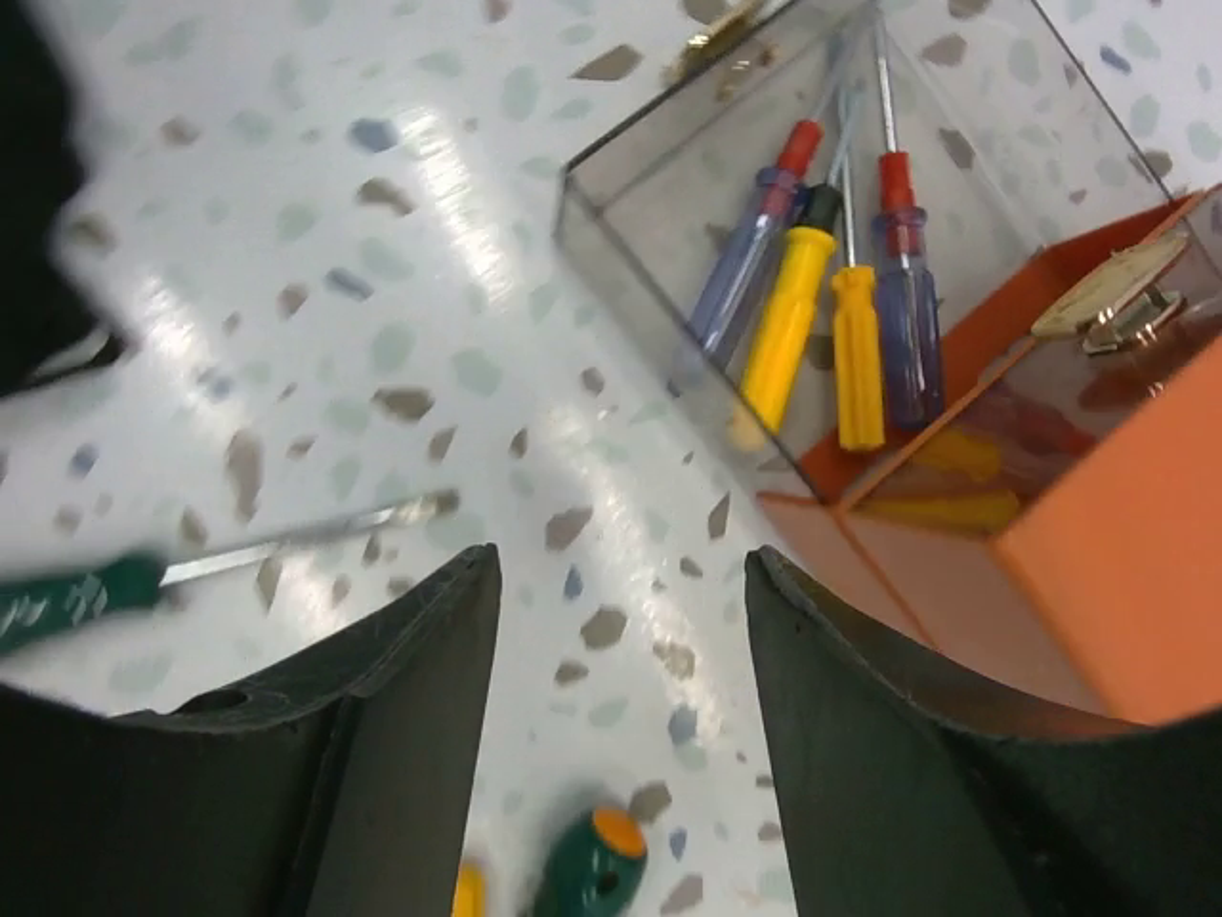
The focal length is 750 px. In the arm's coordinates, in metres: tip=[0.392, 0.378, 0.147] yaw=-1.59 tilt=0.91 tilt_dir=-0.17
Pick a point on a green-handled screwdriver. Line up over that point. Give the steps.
Green-handled screwdriver: at (44, 606)
Going straight down, the gripper lands at: (555, 526)
Error right in the picture ≈ -0.161 m
Error up in the picture ≈ -0.022 m
Picture right, in the arm's axes = (cos(yaw), sin(yaw)) = (cos(-1.59), sin(-1.59)) = (-0.019, -1.000)
Picture up, in the arm's axes = (-sin(yaw), cos(yaw)) = (1.000, -0.019)
Move = error right * picture right + error up * picture up = -0.161 * (-0.019, -1.000) + (-0.022) * (1.000, -0.019) = (-0.019, 0.161) m
New position = tip + move = (0.392, 0.378) + (-0.019, 0.161) = (0.373, 0.539) m
Length of the move = sqrt((-0.019)^2 + 0.161^2) = 0.162 m
Lined up before the move (within 0.02 m)? 0.162 >= 0.02, so no
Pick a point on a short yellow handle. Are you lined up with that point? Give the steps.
Short yellow handle: at (778, 344)
Going straight down, the gripper lands at: (555, 526)
Error right in the picture ≈ 0.076 m
Error up in the picture ≈ 0.064 m
Picture right, in the arm's axes = (cos(yaw), sin(yaw)) = (cos(-1.59), sin(-1.59)) = (-0.019, -1.000)
Picture up, in the arm's axes = (-sin(yaw), cos(yaw)) = (1.000, -0.019)
Move = error right * picture right + error up * picture up = 0.076 * (-0.019, -1.000) + 0.064 * (1.000, -0.019) = (0.063, -0.077) m
New position = tip + move = (0.392, 0.378) + (0.063, -0.077) = (0.455, 0.301) m
Length of the move = sqrt(0.063^2 + (-0.077)^2) = 0.099 m
Lined up (within 0.02 m)? 0.099 >= 0.02, so no
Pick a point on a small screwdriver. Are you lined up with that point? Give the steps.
Small screwdriver: at (905, 304)
Going straight down, the gripper lands at: (555, 526)
Error right in the picture ≈ 0.126 m
Error up in the picture ≈ 0.081 m
Picture right, in the arm's axes = (cos(yaw), sin(yaw)) = (cos(-1.59), sin(-1.59)) = (-0.019, -1.000)
Picture up, in the arm's axes = (-sin(yaw), cos(yaw)) = (1.000, -0.019)
Move = error right * picture right + error up * picture up = 0.126 * (-0.019, -1.000) + 0.081 * (1.000, -0.019) = (0.079, -0.128) m
New position = tip + move = (0.392, 0.378) + (0.079, -0.128) = (0.471, 0.250) m
Length of the move = sqrt(0.079^2 + (-0.128)^2) = 0.150 m
Lined up (within 0.02 m)? 0.150 >= 0.02, so no
